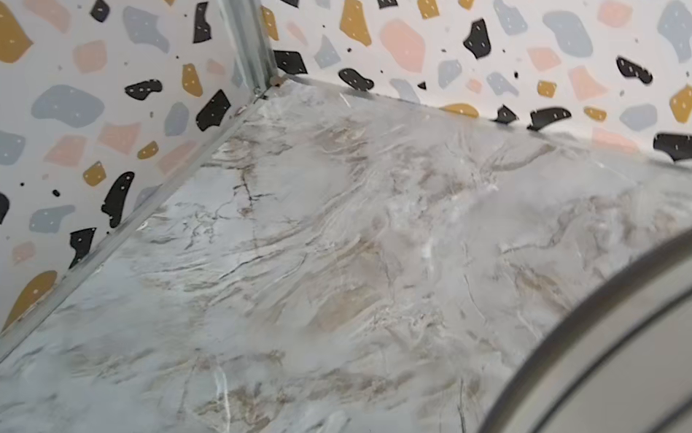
Hey, which is nearer the camera, the surface at [568, 159] or the surface at [430, 267]? Answer: surface at [430, 267]
Depth of the surface at [502, 71] from the viewer? I need it in millimeters. Leave out the unit. Answer: 534
So how far away from us is the surface at [51, 232] in this picture? I need it in millimeters. Leave out the unit. Answer: 529
